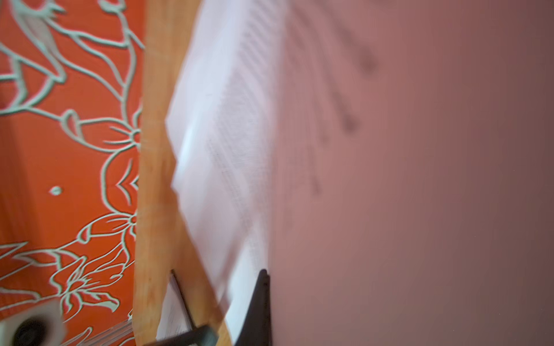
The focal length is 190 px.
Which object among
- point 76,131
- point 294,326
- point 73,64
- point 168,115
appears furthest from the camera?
point 76,131

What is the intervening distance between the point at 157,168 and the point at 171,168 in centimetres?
7.1

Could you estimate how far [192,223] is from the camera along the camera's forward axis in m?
0.238

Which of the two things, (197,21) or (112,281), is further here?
(112,281)

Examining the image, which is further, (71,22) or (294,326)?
(71,22)

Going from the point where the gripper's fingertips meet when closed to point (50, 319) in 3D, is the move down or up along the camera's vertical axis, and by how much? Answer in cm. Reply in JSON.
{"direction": "down", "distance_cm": 4.8}

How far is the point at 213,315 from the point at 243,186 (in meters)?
0.160

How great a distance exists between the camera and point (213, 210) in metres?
0.198

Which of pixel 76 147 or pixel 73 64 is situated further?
pixel 76 147

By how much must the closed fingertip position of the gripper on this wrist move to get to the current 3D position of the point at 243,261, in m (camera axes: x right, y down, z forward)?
(-0.022, 0.025, 0.072)

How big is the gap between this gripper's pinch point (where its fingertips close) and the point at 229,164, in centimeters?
9.9

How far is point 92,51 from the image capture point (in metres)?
0.314

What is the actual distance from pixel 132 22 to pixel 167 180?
0.257 meters

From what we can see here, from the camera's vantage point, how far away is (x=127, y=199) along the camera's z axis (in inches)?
18.98

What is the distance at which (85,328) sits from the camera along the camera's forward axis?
0.626m

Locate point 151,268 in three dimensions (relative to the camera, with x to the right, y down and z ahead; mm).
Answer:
(-256, 204, 418)

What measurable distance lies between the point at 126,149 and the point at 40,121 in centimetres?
12.5

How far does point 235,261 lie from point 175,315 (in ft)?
0.733

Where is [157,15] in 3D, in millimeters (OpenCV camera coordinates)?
(-159, -200, 273)

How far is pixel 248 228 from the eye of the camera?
0.157 metres

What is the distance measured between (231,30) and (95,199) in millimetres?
491

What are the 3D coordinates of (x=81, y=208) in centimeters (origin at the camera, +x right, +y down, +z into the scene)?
(-41.7, 8.5, 42.8)

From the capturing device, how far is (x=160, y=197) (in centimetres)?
32.8

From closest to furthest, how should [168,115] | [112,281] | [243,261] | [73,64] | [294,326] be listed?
1. [294,326]
2. [243,261]
3. [168,115]
4. [73,64]
5. [112,281]

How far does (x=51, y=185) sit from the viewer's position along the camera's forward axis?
0.373 m

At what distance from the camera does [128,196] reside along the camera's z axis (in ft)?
1.570
